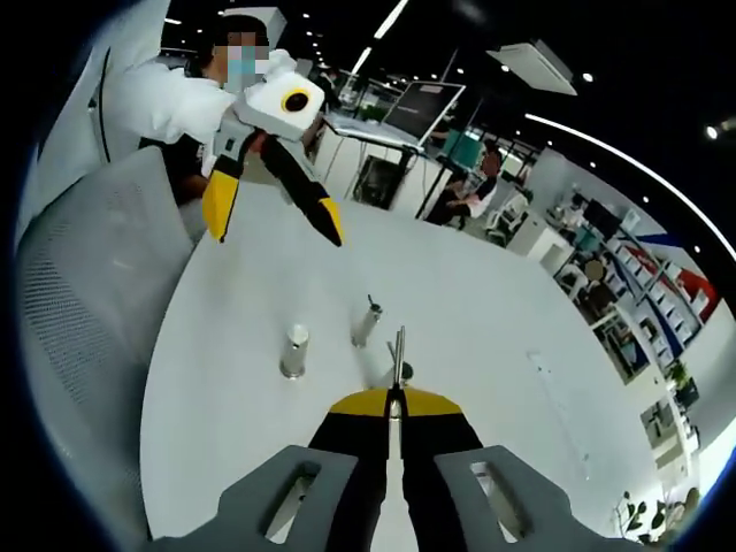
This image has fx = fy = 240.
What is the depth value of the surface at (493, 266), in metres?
Close to 0.65 metres.
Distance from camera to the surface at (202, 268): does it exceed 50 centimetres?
No
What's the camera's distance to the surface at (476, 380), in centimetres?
31 centimetres or so.
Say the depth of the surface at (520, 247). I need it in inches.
121 inches.
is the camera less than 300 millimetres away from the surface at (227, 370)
Yes
